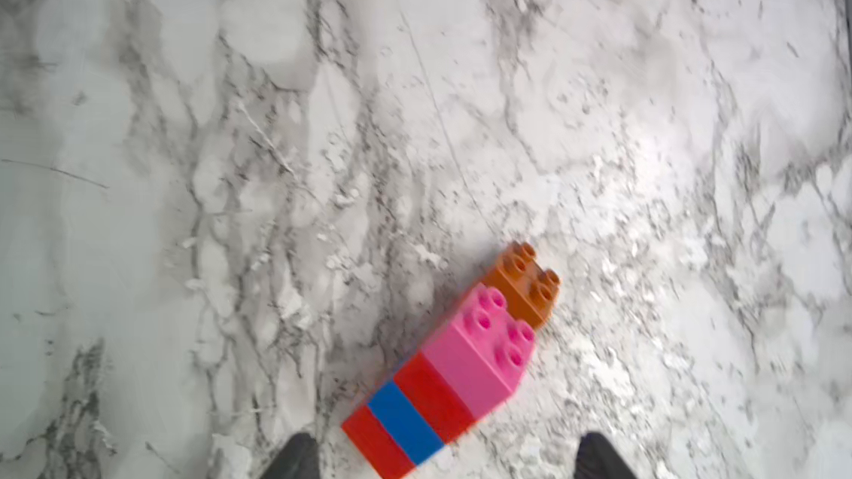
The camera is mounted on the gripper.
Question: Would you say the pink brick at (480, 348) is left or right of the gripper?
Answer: right

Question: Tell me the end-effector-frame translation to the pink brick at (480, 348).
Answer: right: 0.015 m, down: 0.043 m, forward: 0.069 m

